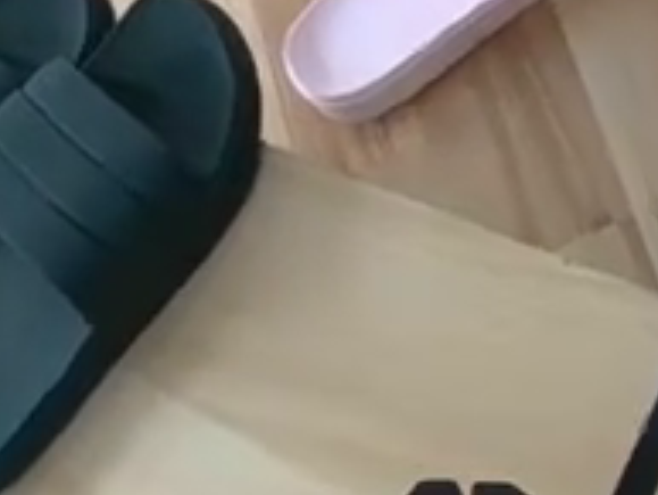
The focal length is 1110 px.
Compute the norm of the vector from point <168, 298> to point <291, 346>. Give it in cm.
About 6.0 centimetres.
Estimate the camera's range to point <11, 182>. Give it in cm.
About 42.9 centimetres.
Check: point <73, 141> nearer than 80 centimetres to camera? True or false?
True.
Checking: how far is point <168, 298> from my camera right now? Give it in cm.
About 44.3 centimetres.
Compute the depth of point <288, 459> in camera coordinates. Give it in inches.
About 15.7 inches.
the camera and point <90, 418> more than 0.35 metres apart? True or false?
True.
